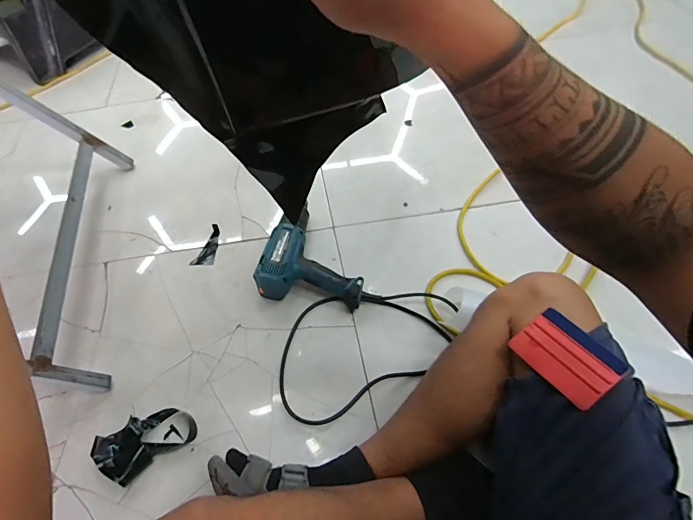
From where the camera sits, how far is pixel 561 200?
0.251 meters

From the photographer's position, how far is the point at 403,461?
534mm

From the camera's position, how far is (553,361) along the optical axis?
1.617 ft

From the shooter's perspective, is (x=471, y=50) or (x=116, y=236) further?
(x=116, y=236)

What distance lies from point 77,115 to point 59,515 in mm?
819

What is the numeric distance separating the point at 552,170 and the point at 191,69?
0.245 metres

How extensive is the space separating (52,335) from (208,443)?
0.312m

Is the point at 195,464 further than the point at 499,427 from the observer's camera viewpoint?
Yes

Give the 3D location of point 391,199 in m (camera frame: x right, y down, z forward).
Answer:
(0.095, -0.136, 0.911)

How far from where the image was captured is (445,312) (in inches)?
29.31

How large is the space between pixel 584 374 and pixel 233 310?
1.817 ft

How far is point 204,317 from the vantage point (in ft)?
2.422

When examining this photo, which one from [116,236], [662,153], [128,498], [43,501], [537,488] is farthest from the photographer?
[116,236]

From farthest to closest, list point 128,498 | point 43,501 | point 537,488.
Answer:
point 128,498
point 537,488
point 43,501

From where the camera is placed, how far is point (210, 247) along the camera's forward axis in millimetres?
835

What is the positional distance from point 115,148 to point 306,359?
728 millimetres

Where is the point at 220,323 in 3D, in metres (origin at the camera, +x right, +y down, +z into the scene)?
(-0.241, 0.120, 0.733)

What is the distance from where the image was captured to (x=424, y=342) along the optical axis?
710mm

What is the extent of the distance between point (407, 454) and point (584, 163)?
43.8 cm

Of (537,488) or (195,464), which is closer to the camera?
(537,488)

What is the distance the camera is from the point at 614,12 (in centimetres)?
128.7

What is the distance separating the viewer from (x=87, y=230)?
0.837 metres

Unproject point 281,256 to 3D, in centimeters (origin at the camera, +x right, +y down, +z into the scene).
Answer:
(-12.5, -0.7, 73.9)
